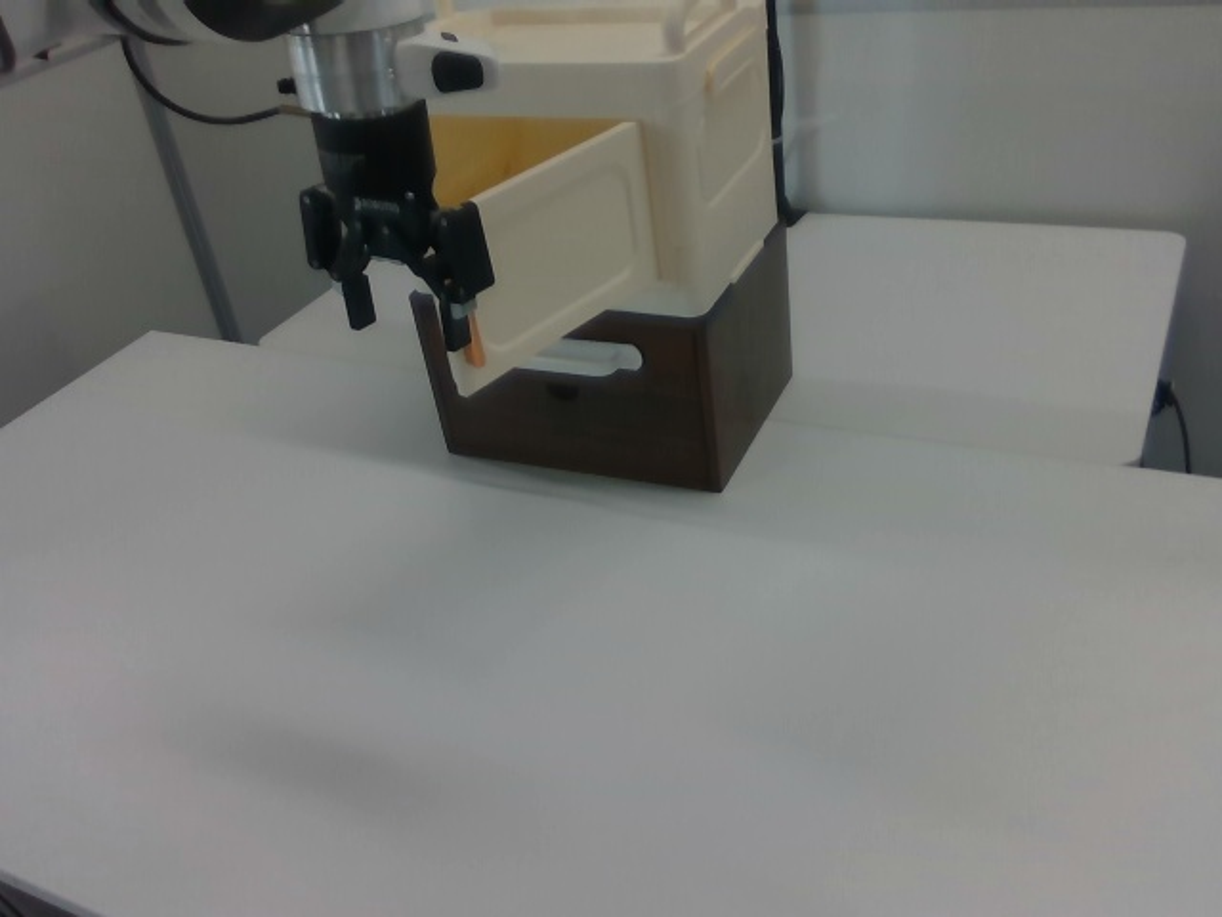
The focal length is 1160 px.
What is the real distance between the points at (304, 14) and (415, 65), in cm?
8.2
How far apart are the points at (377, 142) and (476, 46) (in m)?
0.087
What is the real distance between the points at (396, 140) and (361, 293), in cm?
14.6
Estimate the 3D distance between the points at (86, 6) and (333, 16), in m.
0.140
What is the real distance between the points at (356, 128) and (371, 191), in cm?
4.0
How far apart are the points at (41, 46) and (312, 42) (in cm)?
15.1
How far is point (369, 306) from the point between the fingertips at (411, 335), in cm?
4.6
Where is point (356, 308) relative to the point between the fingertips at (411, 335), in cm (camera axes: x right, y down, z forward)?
-4.2, -2.1, 0.8
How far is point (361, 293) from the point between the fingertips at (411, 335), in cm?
5.1
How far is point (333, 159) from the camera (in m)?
0.750
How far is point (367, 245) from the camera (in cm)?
80.8
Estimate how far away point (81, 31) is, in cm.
68.5
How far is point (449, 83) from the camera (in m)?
0.734
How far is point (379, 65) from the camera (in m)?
0.712
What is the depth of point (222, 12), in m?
0.623
